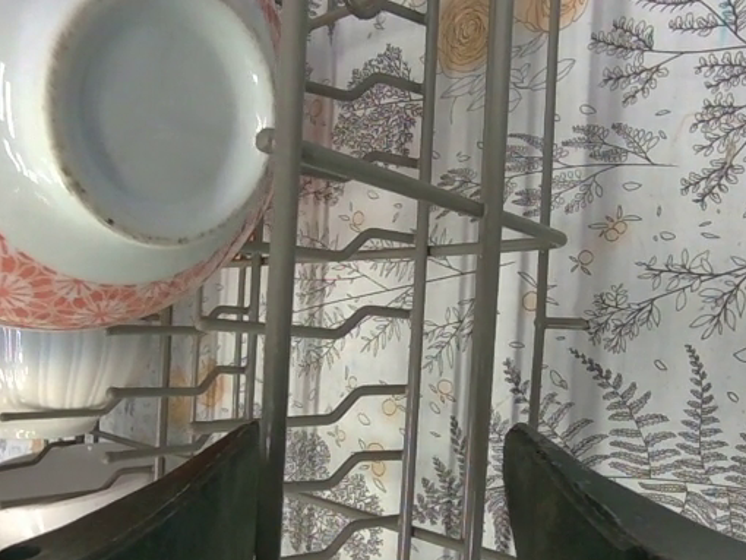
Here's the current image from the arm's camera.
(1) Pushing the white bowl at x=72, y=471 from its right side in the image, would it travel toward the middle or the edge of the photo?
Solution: the edge
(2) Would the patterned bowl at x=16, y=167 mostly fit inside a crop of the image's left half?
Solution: yes
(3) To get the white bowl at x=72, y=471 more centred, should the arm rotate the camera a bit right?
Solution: no
